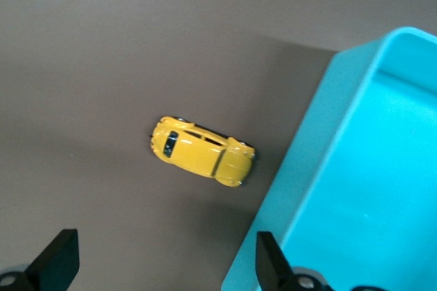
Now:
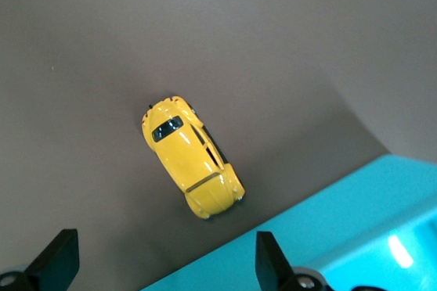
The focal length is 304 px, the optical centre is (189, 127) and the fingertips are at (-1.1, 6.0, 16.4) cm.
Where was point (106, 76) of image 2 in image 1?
[109, 136]
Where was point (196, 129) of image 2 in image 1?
[190, 130]
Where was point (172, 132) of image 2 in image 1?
[176, 143]
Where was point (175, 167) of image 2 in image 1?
[194, 165]
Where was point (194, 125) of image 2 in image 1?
[187, 129]
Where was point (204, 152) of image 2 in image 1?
[204, 143]
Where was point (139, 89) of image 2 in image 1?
[136, 129]
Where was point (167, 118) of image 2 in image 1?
[167, 136]
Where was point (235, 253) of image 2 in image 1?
[277, 198]
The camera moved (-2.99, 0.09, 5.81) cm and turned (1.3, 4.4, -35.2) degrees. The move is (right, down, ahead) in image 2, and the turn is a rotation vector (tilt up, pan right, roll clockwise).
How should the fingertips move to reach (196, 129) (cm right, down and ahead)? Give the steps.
Same point in image 1: (190, 130)
Lens distortion: small
Without the rotation = (190, 130) rotated by (-1.3, -4.4, 35.2) degrees = (164, 130)
Disparity in x = 164 − 196 = -32 px
Pixels from centre = 164 − 189 = -25 px
Depth = (focal length × move right − pixels from centre × move ahead) ÷ disparity = (304 × (-2.99) − (-25) × 5.81) ÷ (-32) = (-908.96 − (-145.25)) ÷ (-32) = -763.71 ÷ (-32) = 23.9 cm
Right of the camera = (x − centre x) × depth ÷ focal length = (196 − 189) × 23.9 ÷ 304 = 0.6 cm
Down from the camera = (y − centre y) × depth ÷ focal length = (129 − 127) × 23.9 ÷ 304 = 0.2 cm
Offset = (right, down, depth) − fingertips = (0.6, 0.2, 23.9) − (-1.1, 6.0, 16.4) = (1.7, -5.8, 7.5) cm
Between the fingers? no
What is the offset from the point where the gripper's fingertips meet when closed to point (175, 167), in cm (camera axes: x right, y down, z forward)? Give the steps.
Same point in image 1: (194, 165)
Lens distortion: small
Without the rotation = (194, 165) rotated by (-1.3, -4.4, 35.2) degrees = (147, 161)
Disparity in x = 147 − 175 = -28 px
Pixels from centre = 147 − 189 = -42 px
Depth = (focal length × move right − pixels from centre × move ahead) ÷ disparity = (304 × (-2.99) − (-42) × 5.81) ÷ (-28) = (-908.96 − (-244.02)) ÷ (-28) = -664.94 ÷ (-28) = 23.7 cm
Right of the camera = (x − centre x) × depth ÷ focal length = (175 − 189) × 23.7 ÷ 304 = -1.1 cm
Down from the camera = (y − centre y) × depth ÷ focal length = (167 − 127) × 23.7 ÷ 304 = 3.1 cm
Offset = (right, down, depth) − fingertips = (-1.1, 3.1, 23.7) − (-1.1, 6.0, 16.4) = (0.0, -2.9, 7.3) cm
Between the fingers? no
